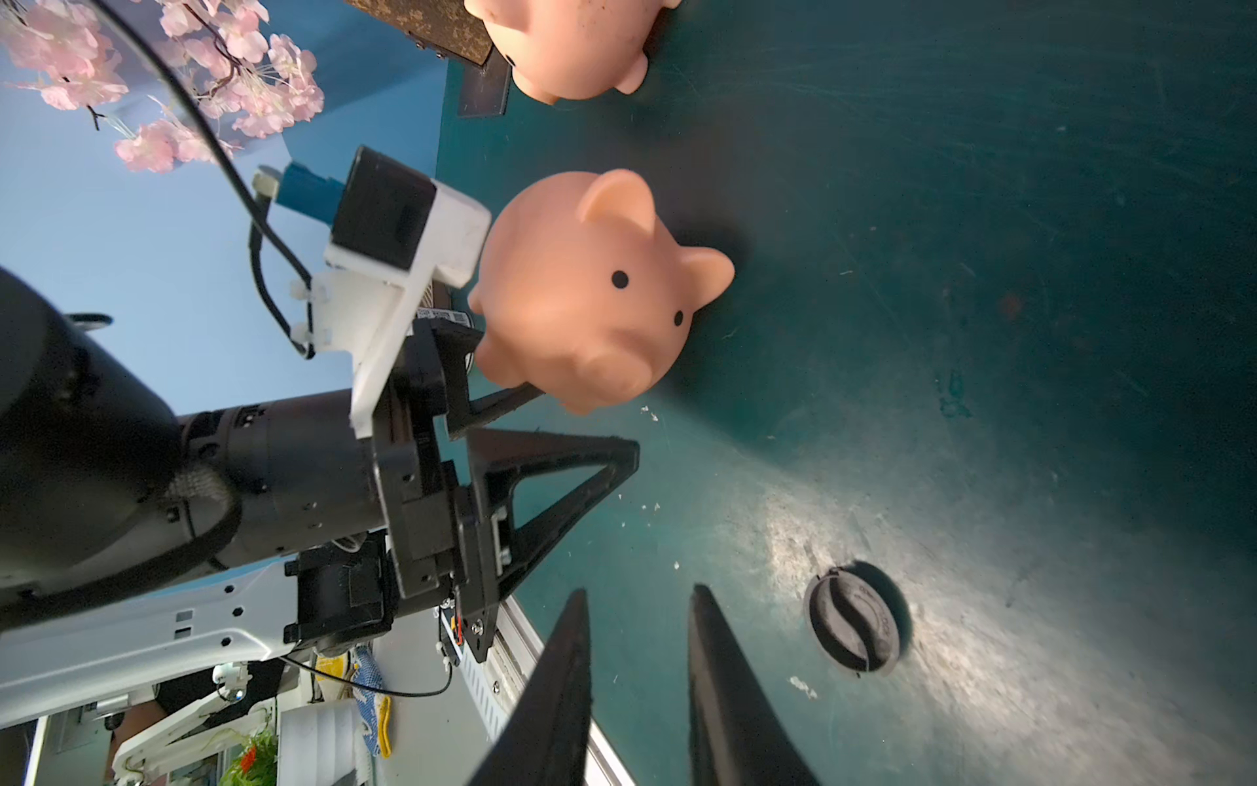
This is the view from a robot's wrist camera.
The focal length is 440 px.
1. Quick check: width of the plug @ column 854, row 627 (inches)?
about 1.4 inches
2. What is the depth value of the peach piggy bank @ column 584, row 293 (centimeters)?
about 17.8 centimeters
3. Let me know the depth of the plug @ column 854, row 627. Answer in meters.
about 0.173 meters
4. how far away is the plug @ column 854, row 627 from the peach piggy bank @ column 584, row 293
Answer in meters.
about 0.162 meters
